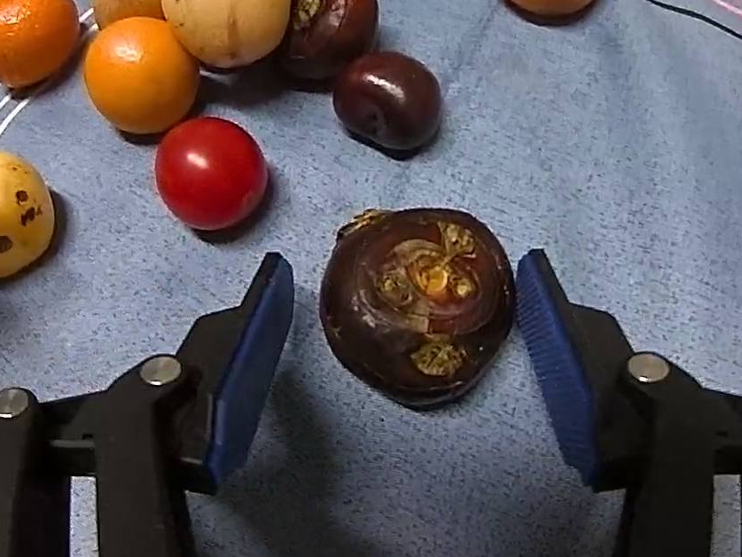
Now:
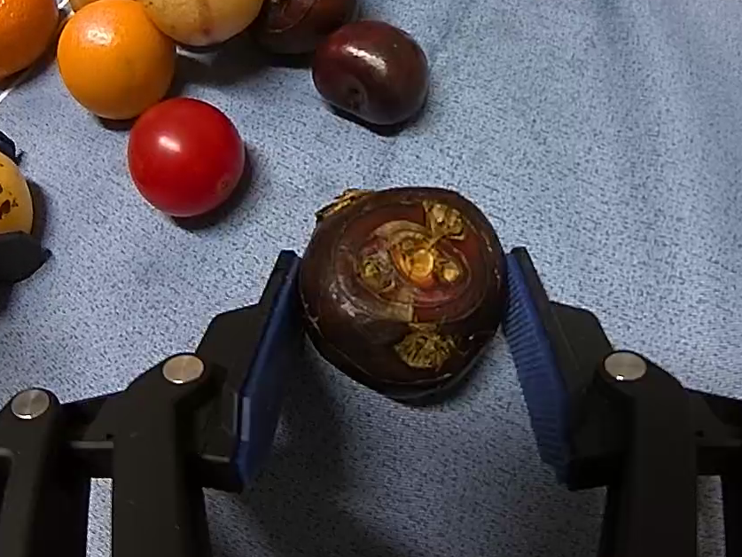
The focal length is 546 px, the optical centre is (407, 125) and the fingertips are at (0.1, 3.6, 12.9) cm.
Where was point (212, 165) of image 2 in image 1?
[238, 182]
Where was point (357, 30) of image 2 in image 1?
[377, 60]
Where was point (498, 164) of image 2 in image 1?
[506, 188]
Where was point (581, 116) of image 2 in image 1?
[584, 146]
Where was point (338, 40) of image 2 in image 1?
[358, 69]
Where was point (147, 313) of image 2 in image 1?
[170, 320]
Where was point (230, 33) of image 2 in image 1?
[255, 57]
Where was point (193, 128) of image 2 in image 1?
[219, 146]
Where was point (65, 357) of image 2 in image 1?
[86, 360]
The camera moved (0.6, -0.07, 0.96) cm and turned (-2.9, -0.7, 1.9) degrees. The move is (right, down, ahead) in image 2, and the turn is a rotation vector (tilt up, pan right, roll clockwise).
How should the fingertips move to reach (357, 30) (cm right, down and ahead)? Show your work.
Match in image 1: (377, 60)
Lens distortion: small
Without the rotation = (377, 60) rotated by (2.9, 0.7, -1.9) degrees = (381, 33)
Shift in x = 381 - 357 = 24 px
Pixels from centre = 381 - 407 = -26 px
Depth = (focal length × move right - pixels from centre × move ahead) / shift = (546 × 0.6 - (-26) × 0.96) / 24 = (327.6 - (-24.96)) / 24 = 352.56 / 24 = 14.7 cm
Right of the camera = (x - centre x) × depth / focal length = (357 - 407) × 14.7 / 546 = -1.3 cm
Down from the camera = (y - centre y) × depth / focal length = (30 - 125) × 14.7 / 546 = -2.6 cm
From the fingertips = (right, down, depth) - fingertips = (-1.3, -2.6, 14.7) - (0.1, 3.6, 12.9) = (-1.4, -6.2, 1.8) cm
Would closing now pinch that exact spot? no
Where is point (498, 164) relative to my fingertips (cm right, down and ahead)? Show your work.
Match in image 1: (506, 188)
Lens distortion: small
Without the rotation = (506, 188) rotated by (2.9, 0.7, -1.9) degrees = (514, 157)
Shift in x = 514 - 498 = 16 px
Pixels from centre = 514 - 407 = 107 px
Depth = (focal length × move right - pixels from centre × move ahead) / shift = (546 × 0.6 - 107 × 0.96) / 16 = (327.6 - 102.72) / 16 = 224.88 / 16 = 14.1 cm
Right of the camera = (x - centre x) × depth / focal length = (498 - 407) × 14.1 / 546 = 2.3 cm
Down from the camera = (y - centre y) × depth / focal length = (164 - 125) × 14.1 / 546 = 1.0 cm
From the fingertips = (right, down, depth) - fingertips = (2.3, 1.0, 14.1) - (0.1, 3.6, 12.9) = (2.2, -2.6, 1.2) cm
Would closing now pinch that exact spot? no
